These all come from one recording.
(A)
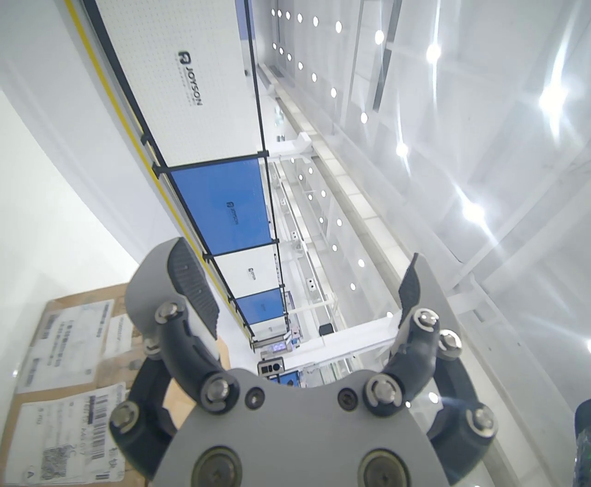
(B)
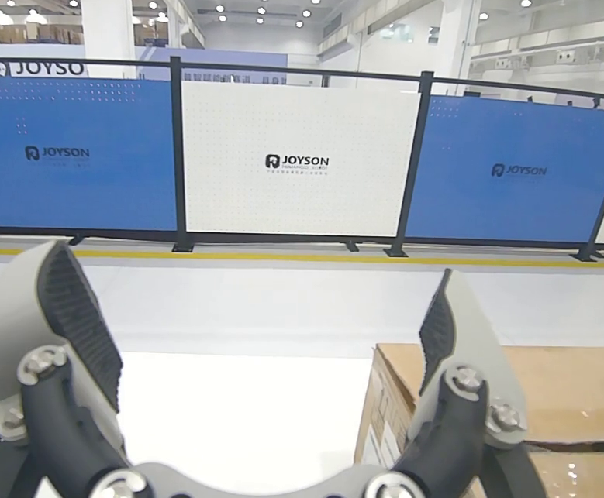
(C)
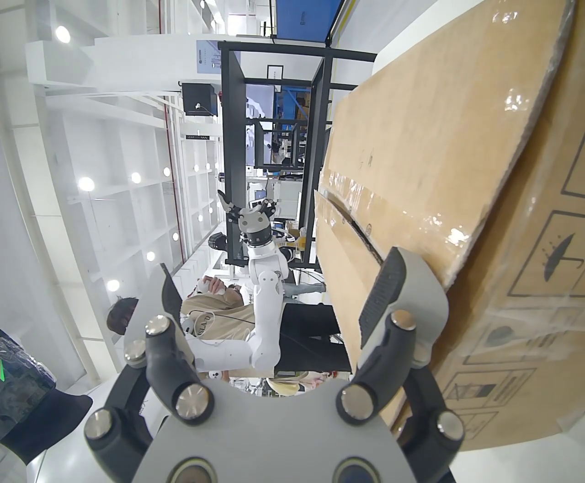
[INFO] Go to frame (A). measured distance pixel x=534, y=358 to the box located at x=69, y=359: 5.19 meters.
